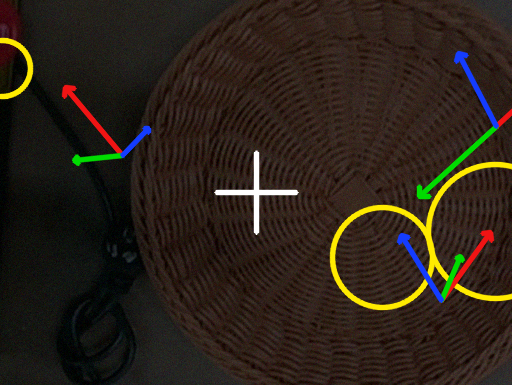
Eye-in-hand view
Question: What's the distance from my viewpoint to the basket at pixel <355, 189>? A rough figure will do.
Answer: 48 cm

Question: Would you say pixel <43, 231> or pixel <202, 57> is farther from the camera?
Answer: pixel <43, 231>

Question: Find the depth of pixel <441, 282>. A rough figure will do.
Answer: 48 cm

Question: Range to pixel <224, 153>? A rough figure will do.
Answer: 50 cm

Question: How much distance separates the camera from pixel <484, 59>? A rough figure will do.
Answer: 42 cm

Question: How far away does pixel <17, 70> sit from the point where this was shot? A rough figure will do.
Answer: 54 cm

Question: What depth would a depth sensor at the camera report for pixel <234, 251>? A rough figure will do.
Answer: 51 cm

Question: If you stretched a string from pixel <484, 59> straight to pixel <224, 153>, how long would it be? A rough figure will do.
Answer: 19 cm

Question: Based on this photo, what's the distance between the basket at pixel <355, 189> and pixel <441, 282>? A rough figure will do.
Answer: 9 cm

